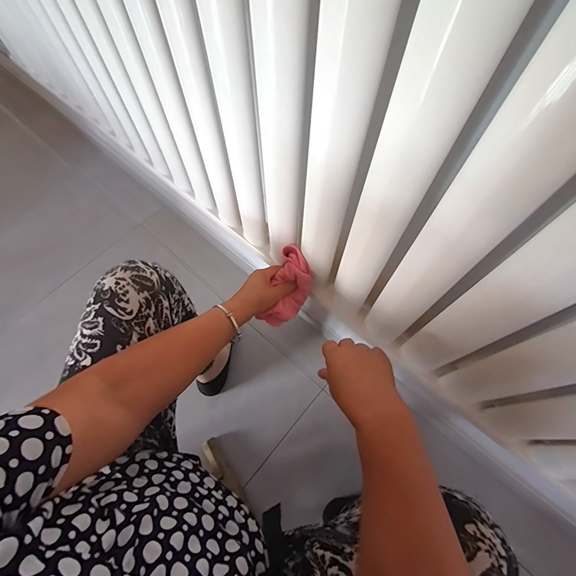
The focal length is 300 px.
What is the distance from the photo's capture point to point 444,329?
397 mm

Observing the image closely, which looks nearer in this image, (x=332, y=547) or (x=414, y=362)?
(x=332, y=547)

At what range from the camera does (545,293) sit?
25.5 centimetres

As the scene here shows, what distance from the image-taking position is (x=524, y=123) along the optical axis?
0.192 metres

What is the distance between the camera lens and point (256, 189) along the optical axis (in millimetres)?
481

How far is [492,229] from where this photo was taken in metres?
0.254

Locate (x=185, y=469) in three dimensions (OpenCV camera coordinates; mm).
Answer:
(-129, 228, 382)

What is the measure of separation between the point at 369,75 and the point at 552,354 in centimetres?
31.2

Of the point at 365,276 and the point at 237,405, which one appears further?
the point at 237,405

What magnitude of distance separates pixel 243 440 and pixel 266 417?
75mm

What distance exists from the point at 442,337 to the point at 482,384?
0.285ft

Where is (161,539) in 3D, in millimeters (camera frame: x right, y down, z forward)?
(-111, 222, 268)

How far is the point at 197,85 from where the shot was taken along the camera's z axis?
39.3cm

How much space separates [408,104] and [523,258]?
15.8cm

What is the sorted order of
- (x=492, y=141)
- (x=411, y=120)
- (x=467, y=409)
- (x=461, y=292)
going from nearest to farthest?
(x=492, y=141)
(x=411, y=120)
(x=461, y=292)
(x=467, y=409)

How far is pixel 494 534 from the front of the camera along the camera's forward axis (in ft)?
0.950

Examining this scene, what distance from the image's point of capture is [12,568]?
19.0 cm

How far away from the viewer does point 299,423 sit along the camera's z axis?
2.442 feet

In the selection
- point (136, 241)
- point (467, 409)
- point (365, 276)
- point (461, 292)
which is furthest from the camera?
point (136, 241)

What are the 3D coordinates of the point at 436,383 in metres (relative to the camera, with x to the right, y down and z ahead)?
(0.246, 0.157, 0.502)

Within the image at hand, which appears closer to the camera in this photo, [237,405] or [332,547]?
[332,547]

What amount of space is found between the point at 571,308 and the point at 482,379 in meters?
0.190

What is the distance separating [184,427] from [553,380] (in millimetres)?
693
